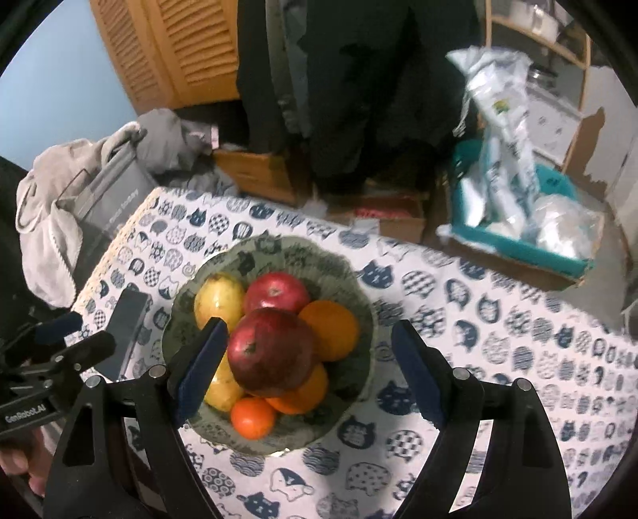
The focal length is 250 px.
From where the picture was taken, the spot at pixel column 299, row 440 is about 18.3 centimeters away.
Looking at the green patterned bowl at column 351, row 288 and the large dark red apple at column 271, row 355, the camera sits closer to the large dark red apple.
Judging by eye, the spot at pixel column 134, row 356 is 28.4 centimeters from the camera.
As for the spot at pixel column 173, row 183 and the spot at pixel column 483, row 171, the farther away is the spot at pixel column 173, row 183.
The spot at pixel column 345, row 207 is farther from the camera than the spot at pixel column 300, row 451 by 53.4 centimeters.
